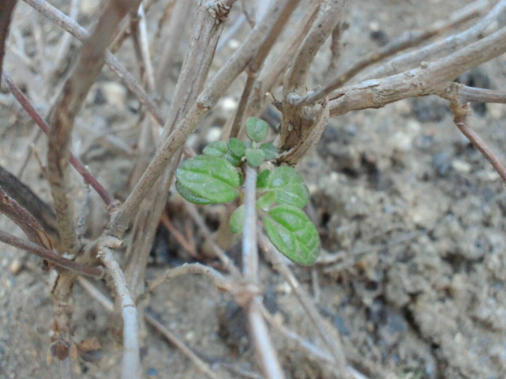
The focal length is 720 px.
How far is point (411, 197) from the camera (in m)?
0.22
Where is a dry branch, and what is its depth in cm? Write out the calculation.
Position in the image: (307, 306)
Endpoints: (260, 234), (345, 374)
Apparent size = √((345 − 260)² + (374 − 234)²) = 164 px
Real size ≈ 3.0 cm
Distance = focal length × real size ÷ apparent size = 720 × 3.0 ÷ 164 = 13.2 cm
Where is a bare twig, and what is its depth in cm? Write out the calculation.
Position in the image: (145, 49)
Endpoints: (141, 4), (153, 93)
Apparent size = √((153 − 141)² + (93 − 4)²) = 90 px
Real size ≈ 2.5 cm
Distance = focal length × real size ÷ apparent size = 720 × 2.5 ÷ 90 = 20.0 cm
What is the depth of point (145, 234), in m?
0.17
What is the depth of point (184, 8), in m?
0.20
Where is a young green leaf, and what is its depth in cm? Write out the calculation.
Position in the image: (207, 180)
Endpoints: (175, 176), (239, 183)
Apparent size = √((239 − 175)² + (183 − 176)²) = 64 px
Real size ≈ 1.2 cm
Distance = focal length × real size ÷ apparent size = 720 × 1.2 ÷ 64 = 13.5 cm
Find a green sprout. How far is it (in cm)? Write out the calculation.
Position in the image: (269, 189)
Endpoints: (204, 150), (319, 243)
Apparent size = √((319 − 204)² + (243 − 150)²) = 148 px
Real size ≈ 2.8 cm
Distance = focal length × real size ÷ apparent size = 720 × 2.8 ÷ 148 = 13.6 cm
